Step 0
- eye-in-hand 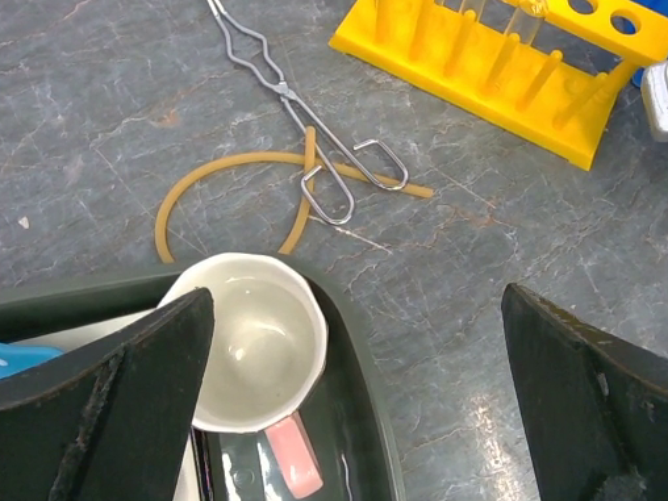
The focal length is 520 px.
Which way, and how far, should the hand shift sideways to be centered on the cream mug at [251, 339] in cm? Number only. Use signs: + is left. 5.1
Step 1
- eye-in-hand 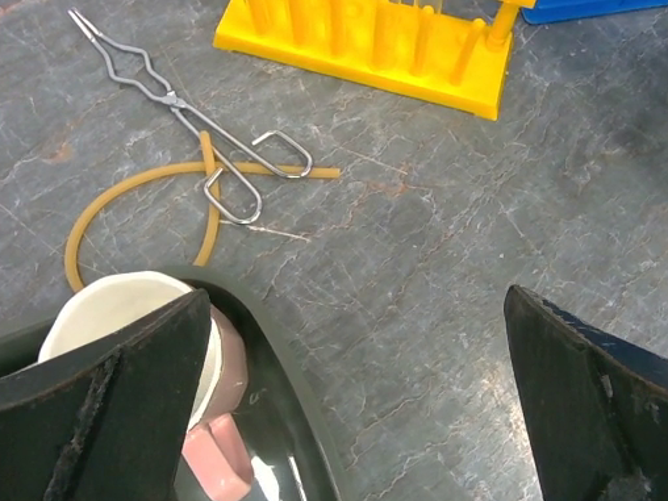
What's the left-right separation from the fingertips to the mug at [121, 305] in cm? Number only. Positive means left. 11.3
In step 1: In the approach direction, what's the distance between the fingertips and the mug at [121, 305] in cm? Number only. 4.9
